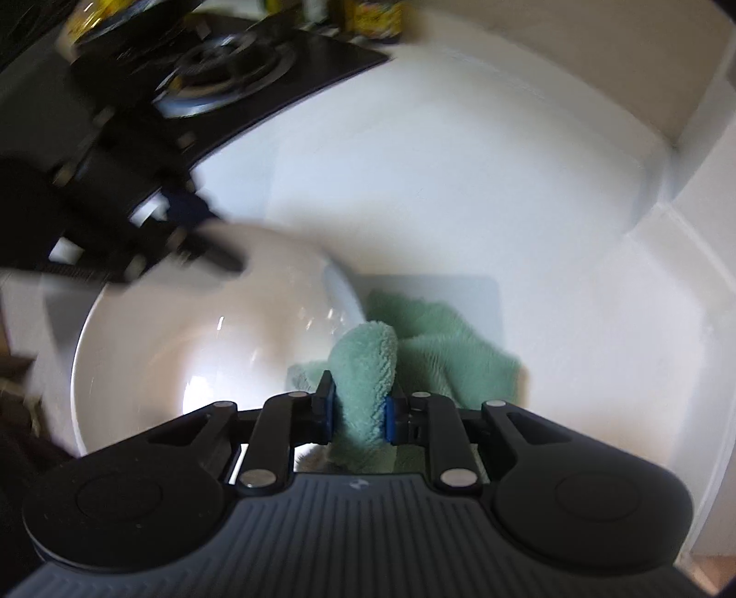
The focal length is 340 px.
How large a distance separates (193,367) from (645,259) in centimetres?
42.6

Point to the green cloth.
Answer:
(368, 363)

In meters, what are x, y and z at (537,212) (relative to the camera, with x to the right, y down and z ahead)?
(0.171, -0.085, 0.296)

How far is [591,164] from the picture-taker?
32.8cm

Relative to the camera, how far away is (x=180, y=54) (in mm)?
479

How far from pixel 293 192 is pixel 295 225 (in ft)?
0.128

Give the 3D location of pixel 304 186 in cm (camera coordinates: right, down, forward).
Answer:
(-5.2, -10.6, 30.9)

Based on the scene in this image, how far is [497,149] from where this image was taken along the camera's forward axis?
0.333 metres

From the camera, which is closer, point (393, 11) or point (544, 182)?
point (544, 182)

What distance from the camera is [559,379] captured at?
0.753 ft

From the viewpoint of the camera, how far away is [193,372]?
20.7cm

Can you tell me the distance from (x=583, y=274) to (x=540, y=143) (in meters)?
0.179

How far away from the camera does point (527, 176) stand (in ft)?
1.037

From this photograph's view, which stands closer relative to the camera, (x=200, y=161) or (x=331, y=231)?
(x=331, y=231)

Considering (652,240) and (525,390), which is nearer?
(525,390)

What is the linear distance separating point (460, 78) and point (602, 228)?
28.3cm

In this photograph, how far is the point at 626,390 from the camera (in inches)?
8.69

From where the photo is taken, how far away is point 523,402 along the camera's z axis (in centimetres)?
22.4

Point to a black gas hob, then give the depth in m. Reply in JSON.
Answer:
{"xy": [239, 74], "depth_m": 0.376}

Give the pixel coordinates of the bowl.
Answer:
(183, 349)
